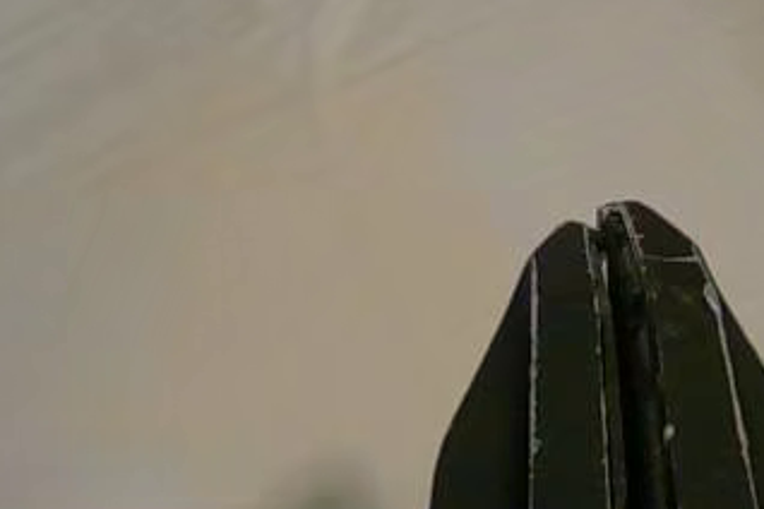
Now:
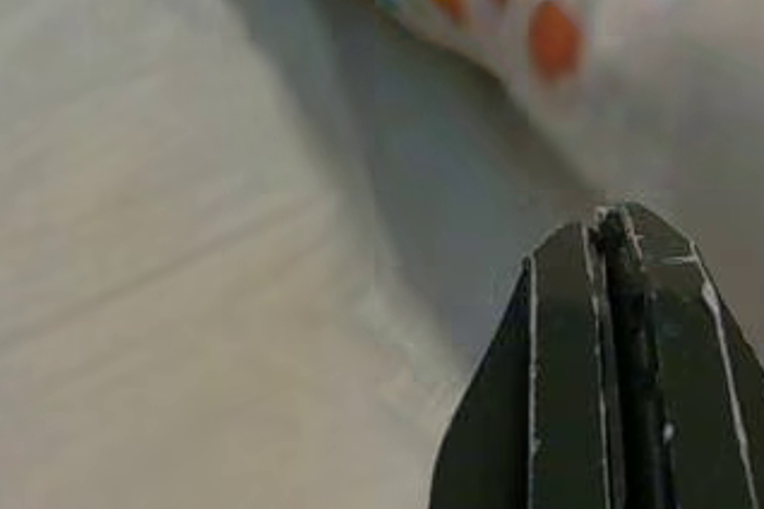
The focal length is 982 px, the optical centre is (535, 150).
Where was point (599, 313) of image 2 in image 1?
on the gripper
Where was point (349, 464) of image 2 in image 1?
[156, 111]
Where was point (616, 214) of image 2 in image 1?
on the gripper
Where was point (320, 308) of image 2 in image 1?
out of view
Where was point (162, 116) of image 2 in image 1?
out of view
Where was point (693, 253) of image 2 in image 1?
on the gripper
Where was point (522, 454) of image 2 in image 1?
on the gripper
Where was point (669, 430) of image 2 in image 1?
on the gripper
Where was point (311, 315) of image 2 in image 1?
out of view
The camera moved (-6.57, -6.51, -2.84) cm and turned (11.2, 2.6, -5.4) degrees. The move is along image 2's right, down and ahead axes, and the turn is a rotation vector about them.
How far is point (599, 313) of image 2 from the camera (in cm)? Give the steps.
In image 1: it moves with the camera, so can't triangulate
Estimated depth: about 8.5 cm
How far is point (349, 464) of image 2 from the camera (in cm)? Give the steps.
In image 1: (156, 111)
Lens distortion: small
Corrected for the turn = (156, 111) rotated by (-11.2, -2.6, 5.4) degrees = (97, 266)
Parallax in x = 97 - 349 = -252 px
Pixels from centre = 97 - 535 = -438 px
Depth = (focal length * move right - pixels from centre * move ahead) / parallax = (982 * (-6.57) - (-438) * (-2.84)) / (-252) = (-6451.74 - 1243.92) / (-252) = -7695.66 / (-252) = 30.5 cm
